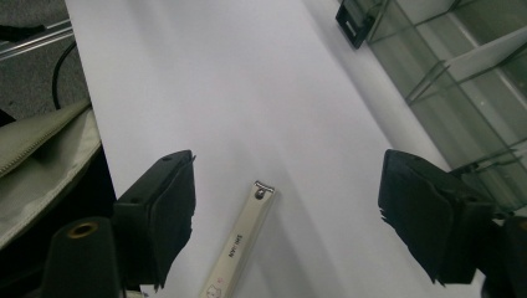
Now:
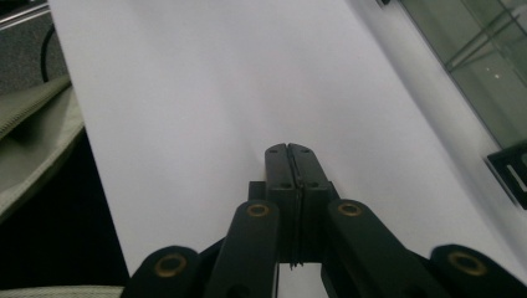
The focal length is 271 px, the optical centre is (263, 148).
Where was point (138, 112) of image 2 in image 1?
[149, 136]
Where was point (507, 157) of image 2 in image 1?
[453, 176]
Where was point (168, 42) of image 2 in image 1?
[175, 78]
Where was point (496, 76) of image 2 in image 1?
[440, 110]
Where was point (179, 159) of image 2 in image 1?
hidden
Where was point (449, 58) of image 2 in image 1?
[408, 94]
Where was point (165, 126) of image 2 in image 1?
[171, 148]
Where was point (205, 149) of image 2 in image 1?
[204, 168]
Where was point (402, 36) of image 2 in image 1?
[371, 75]
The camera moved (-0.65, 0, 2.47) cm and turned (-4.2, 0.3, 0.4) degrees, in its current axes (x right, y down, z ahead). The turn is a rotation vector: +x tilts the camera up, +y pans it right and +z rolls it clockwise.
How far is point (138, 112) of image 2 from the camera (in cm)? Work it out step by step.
Match in image 1: (149, 136)
Lens distortion: small
Without the rotation = (149, 136) rotated by (4.2, -0.3, -0.4) degrees = (146, 117)
Parallax in x = 146 - 138 = 8 px, too small to triangulate
Estimated depth ~ 13.9 cm
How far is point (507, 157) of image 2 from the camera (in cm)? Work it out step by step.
Match in image 1: (453, 176)
Lens distortion: small
Without the rotation = (453, 176) rotated by (4.2, -0.3, -0.4) degrees = (450, 155)
Parallax in x = 450 - 507 = -57 px
Pixels from centre = 450 - 263 = 187 px
Depth = (focal length * move right - pixels from centre * move ahead) / parallax = (271 * (-0.65) - 187 * 2.47) / (-57) = (-176.15 - 461.89) / (-57) = -638.04 / (-57) = 11.2 cm
